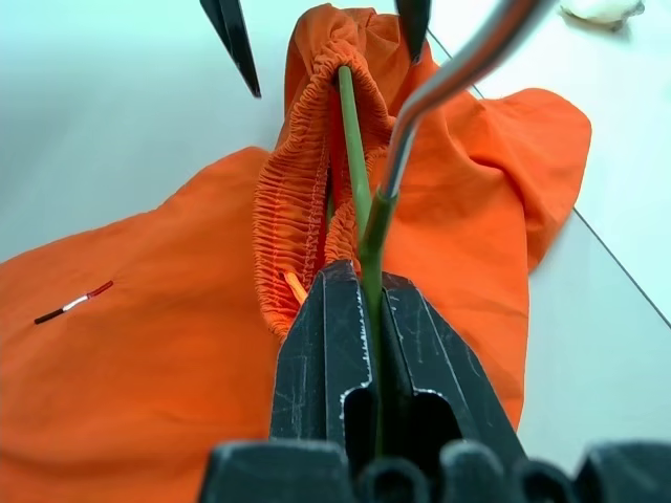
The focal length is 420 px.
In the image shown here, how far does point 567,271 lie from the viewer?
0.247m

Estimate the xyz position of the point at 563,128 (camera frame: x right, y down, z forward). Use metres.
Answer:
(0.163, -0.086, 0.287)

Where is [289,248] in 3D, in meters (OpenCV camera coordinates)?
(-0.013, -0.001, 0.137)

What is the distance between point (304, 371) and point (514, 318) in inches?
6.68

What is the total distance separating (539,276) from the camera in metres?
0.241

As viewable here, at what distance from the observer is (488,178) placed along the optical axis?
0.228 metres

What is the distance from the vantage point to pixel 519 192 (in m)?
0.237

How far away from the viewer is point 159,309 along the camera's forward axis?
202 mm

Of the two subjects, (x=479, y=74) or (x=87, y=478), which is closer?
(x=479, y=74)

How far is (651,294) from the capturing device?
0.797ft

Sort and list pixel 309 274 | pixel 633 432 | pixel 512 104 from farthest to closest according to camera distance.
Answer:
pixel 512 104
pixel 633 432
pixel 309 274

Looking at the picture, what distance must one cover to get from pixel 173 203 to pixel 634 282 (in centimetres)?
27.8

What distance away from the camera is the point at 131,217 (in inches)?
8.98

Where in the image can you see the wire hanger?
[361,210]

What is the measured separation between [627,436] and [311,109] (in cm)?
20.8

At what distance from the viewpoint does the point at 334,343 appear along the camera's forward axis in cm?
6.4

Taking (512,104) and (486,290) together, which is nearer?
(486,290)

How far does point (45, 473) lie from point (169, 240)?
0.371ft
